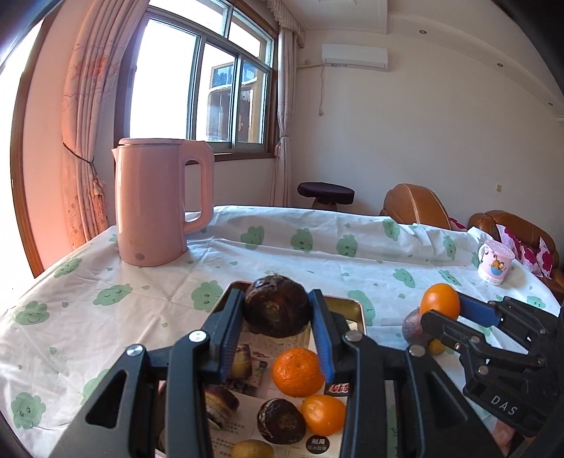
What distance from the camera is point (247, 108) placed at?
184.2 cm

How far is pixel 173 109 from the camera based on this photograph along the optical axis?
1069mm

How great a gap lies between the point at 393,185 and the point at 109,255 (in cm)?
259.2

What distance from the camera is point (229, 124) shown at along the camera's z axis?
1637 millimetres

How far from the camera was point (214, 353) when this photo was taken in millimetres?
70

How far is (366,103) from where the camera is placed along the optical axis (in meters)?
1.95

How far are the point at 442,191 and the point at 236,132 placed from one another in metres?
2.34

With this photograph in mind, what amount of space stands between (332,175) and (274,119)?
0.95 meters

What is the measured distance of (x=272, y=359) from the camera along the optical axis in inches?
7.61

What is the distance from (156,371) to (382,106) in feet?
8.95

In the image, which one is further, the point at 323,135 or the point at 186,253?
the point at 323,135

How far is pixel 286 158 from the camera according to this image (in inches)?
89.10

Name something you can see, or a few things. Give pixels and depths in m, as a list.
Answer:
- purplish fruit [412, 326]: 0.191 m
- pink kettle [160, 201]: 0.311 m

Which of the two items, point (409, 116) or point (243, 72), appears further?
point (409, 116)

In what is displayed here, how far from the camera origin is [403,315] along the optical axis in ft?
0.83

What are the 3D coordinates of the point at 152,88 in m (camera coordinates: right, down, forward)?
(-0.714, -0.884, 0.861)

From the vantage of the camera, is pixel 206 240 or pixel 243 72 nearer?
pixel 206 240

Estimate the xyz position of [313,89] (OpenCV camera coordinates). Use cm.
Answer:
(44.7, -182.7, 209.9)
